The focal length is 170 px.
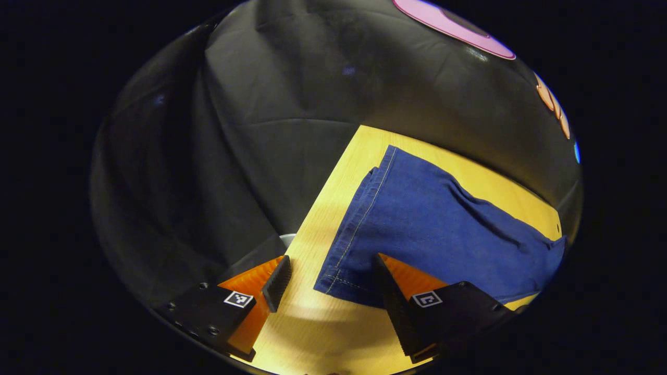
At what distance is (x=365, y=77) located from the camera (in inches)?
9.95

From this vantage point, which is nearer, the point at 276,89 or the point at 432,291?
the point at 432,291

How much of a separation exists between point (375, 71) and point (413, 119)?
0.14 meters

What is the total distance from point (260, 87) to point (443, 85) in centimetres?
39.3

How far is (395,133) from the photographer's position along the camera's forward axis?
0.33 m

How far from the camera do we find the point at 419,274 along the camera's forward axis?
0.09 m

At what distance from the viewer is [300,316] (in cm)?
10.1

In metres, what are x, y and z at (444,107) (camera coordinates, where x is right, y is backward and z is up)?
(0.224, -0.237, 0.191)

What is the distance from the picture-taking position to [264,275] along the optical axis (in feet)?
0.32

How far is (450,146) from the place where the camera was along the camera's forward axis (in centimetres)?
29.6

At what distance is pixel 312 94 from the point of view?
30.9 centimetres

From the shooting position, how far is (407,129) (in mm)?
314

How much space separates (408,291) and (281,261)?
0.320 ft

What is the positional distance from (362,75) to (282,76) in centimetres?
17.7

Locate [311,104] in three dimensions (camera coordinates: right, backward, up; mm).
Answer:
(-48, -328, 224)

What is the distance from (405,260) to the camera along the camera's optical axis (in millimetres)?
141

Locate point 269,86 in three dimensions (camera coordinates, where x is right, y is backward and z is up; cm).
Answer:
(-14.7, -29.2, 27.4)

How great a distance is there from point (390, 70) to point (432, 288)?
364 millimetres

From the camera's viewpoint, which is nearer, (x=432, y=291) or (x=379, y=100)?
(x=432, y=291)

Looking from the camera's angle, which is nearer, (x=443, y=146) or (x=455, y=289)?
(x=455, y=289)

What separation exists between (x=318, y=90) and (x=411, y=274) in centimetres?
38.6
